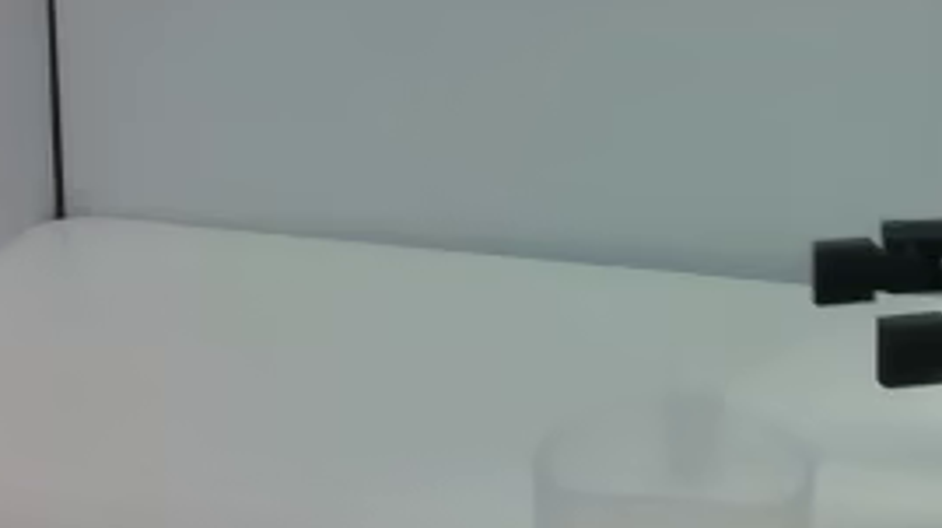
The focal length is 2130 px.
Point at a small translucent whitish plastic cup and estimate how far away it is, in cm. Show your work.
Position in the image: (677, 491)
Opposite edges: (539, 474), (810, 503)
Span in pixels = sqrt((810 - 539)**2 + (503 - 474)**2) = 273 px
True span ~ 6.7 cm
Distance = focal length * true span / span in pixels = 2130 * 6.7 / 273 = 52.3 cm
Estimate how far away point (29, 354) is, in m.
0.790
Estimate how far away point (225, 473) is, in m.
0.693
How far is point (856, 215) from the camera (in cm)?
88.1
